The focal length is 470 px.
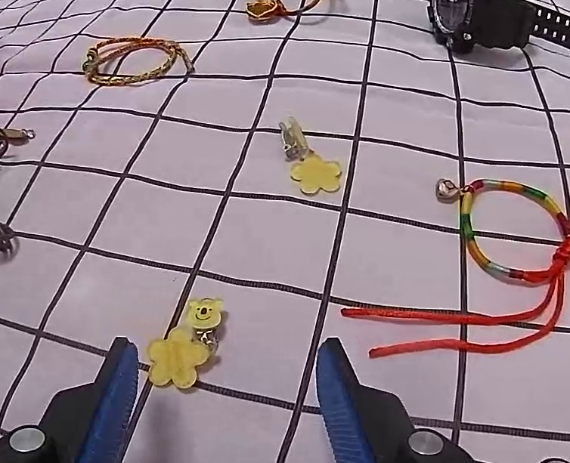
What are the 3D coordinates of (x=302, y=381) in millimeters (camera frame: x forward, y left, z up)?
(136, -6, -45)

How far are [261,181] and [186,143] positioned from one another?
4.3cm

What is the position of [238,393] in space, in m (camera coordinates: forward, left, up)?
(0.134, 0.013, -0.049)

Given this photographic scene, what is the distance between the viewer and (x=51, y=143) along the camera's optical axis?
0.210 metres

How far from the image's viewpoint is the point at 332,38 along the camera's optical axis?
252 millimetres

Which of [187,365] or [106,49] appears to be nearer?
[187,365]

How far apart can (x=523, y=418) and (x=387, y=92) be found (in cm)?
15.8

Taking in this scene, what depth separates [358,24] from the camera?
0.262 metres

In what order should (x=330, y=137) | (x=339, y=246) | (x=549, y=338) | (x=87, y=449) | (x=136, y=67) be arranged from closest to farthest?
(x=87, y=449), (x=549, y=338), (x=339, y=246), (x=330, y=137), (x=136, y=67)

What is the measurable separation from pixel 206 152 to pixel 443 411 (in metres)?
0.141

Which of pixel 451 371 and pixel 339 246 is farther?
pixel 339 246

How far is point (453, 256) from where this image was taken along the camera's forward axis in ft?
0.525

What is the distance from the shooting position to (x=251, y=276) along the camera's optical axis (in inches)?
6.31

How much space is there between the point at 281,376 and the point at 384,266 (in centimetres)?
5.3

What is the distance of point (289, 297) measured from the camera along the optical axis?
15.5 centimetres

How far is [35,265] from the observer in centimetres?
16.7

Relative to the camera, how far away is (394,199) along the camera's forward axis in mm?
178
